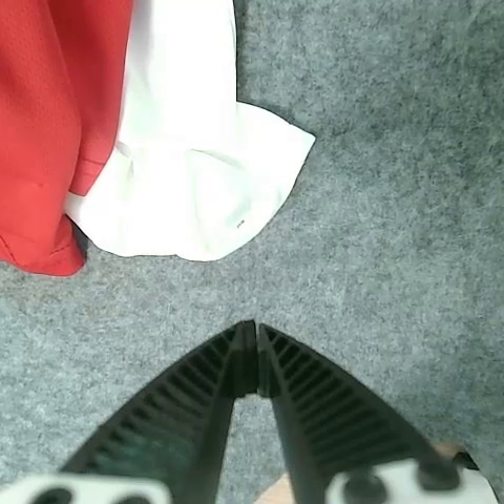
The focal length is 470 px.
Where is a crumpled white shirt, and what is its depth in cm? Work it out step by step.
Pixel: (187, 168)
Endpoints: (160, 255), (236, 40)
Apparent size = √((236 − 160)² + (255 − 40)²) = 228 px
Physical size ≈ 9.6 cm
Depth = focal length × physical size ÷ apparent size = 470 × 9.6 ÷ 228 = 19.8 cm
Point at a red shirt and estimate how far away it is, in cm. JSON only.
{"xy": [24, 116], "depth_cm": 15.2}
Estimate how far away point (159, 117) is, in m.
0.196
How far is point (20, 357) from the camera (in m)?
0.247
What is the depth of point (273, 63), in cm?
20.6
